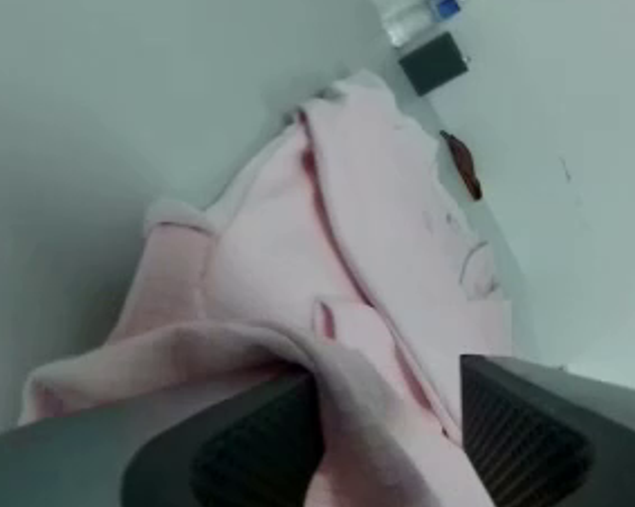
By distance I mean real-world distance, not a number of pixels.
* **the point at (x=243, y=75) / the point at (x=622, y=149) distance:** 879 millimeters
* **nearest pick (the point at (x=438, y=3), the point at (x=580, y=164)):** the point at (x=438, y=3)
* **measured distance the point at (x=151, y=37) to the point at (x=281, y=84):** 106 millimeters
